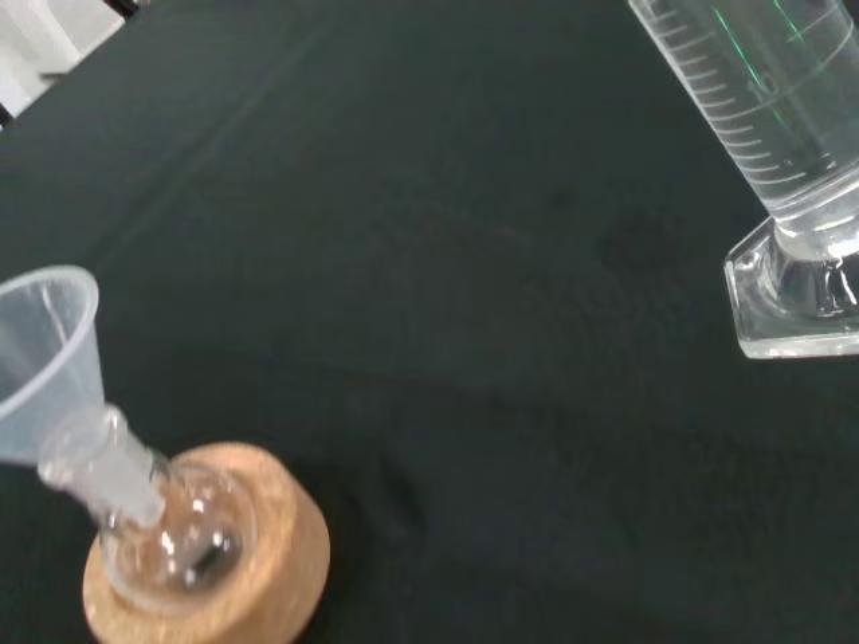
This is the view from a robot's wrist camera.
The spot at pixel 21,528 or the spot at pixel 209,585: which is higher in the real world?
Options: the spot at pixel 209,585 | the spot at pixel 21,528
the spot at pixel 209,585
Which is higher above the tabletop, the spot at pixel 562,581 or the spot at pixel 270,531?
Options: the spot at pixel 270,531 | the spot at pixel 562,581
the spot at pixel 270,531
